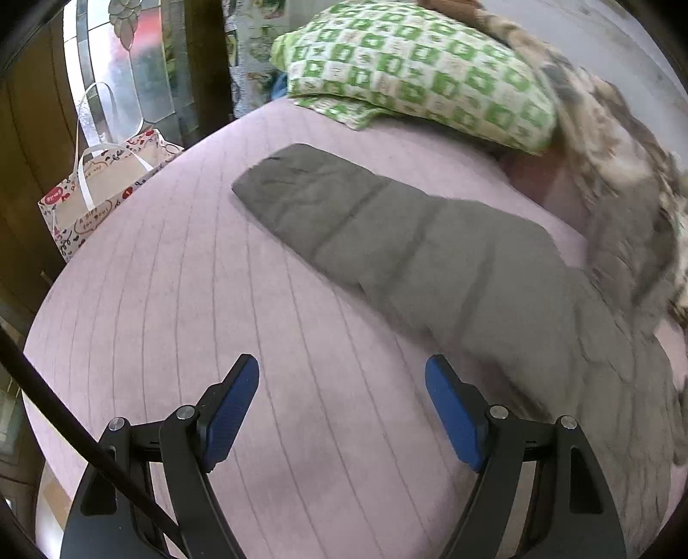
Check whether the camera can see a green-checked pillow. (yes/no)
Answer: Yes
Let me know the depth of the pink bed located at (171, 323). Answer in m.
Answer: 0.190m
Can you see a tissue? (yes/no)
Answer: No
